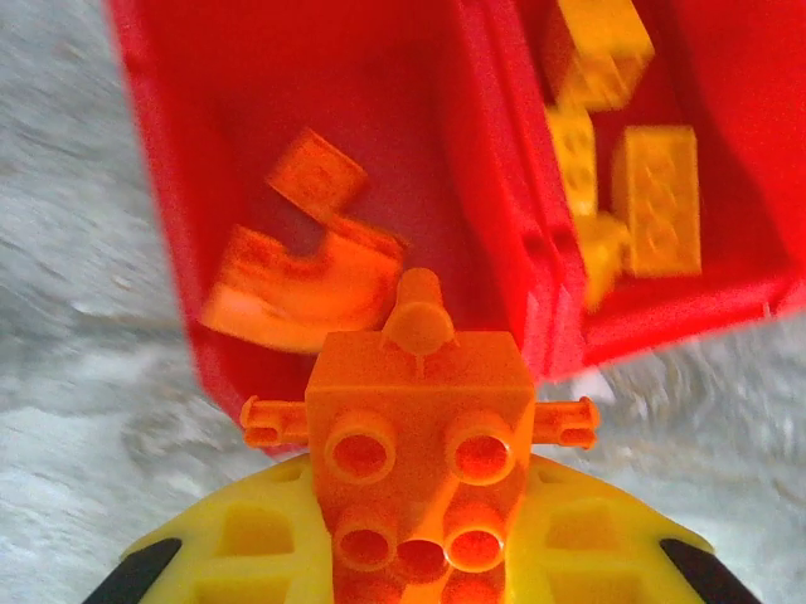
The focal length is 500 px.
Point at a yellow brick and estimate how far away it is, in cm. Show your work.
Location: (656, 188)
Edges: (652, 126), (659, 275)
Size in pixels = √((659 − 652)² + (275 − 126)²) = 149 px
Actual size ≈ 6.8 cm
Distance from the camera = focal length × actual size / size in pixels = 500 × 6.8 / 149 = 22.8 cm
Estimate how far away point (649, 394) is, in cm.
24.5
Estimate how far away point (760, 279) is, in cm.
20.3
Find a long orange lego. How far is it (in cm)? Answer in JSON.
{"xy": [421, 420], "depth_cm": 7.0}
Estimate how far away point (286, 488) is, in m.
0.075
